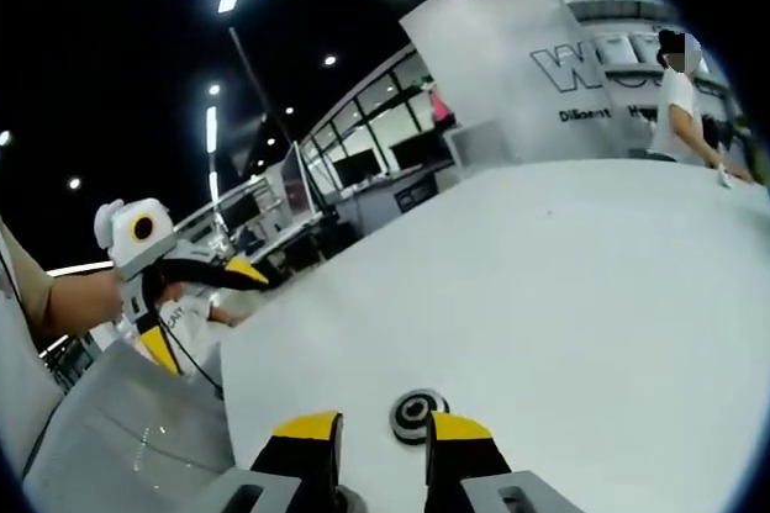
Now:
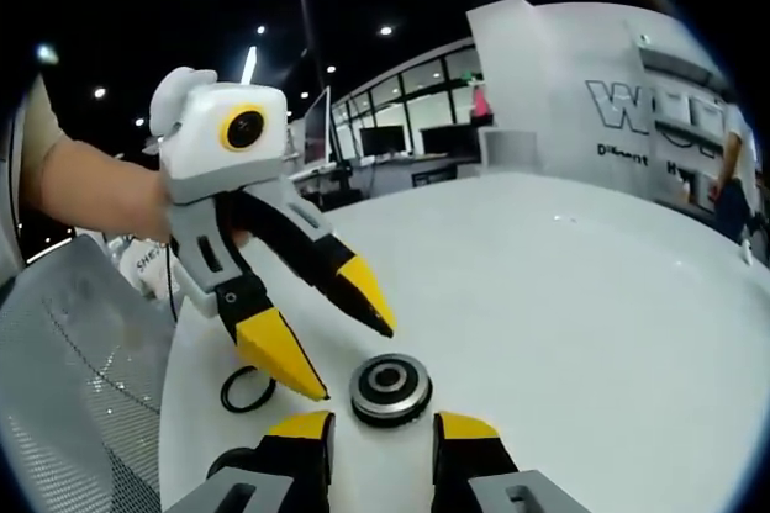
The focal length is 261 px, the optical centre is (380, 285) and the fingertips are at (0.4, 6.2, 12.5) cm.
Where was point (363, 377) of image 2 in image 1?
[398, 413]
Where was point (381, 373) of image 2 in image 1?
[410, 407]
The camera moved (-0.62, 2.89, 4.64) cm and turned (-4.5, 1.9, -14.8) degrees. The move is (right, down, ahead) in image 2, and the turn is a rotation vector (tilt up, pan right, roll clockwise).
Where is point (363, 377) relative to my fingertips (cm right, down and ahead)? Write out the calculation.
In image 1: (398, 413)
Lens distortion: too large to triangulate
Depth by eye ≈ 13.3 cm
Right of the camera ≈ -0.9 cm
Down from the camera ≈ 4.9 cm
From the fingertips = (right, down, depth) - fingertips = (-0.9, 4.9, 13.3) - (0.4, 6.2, 12.5) = (-1.3, -1.3, 0.8) cm
Would closing now pinch that exact spot? maybe
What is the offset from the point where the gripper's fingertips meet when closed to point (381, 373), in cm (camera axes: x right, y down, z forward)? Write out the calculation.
In image 1: (410, 407)
Lens distortion: too large to triangulate
Depth by eye ≈ 13.2 cm
Right of the camera ≈ 0.1 cm
Down from the camera ≈ 4.6 cm
From the fingertips = (right, down, depth) - fingertips = (0.1, 4.6, 13.2) - (0.4, 6.2, 12.5) = (-0.3, -1.6, 0.7) cm
Would closing now pinch that exact spot? maybe
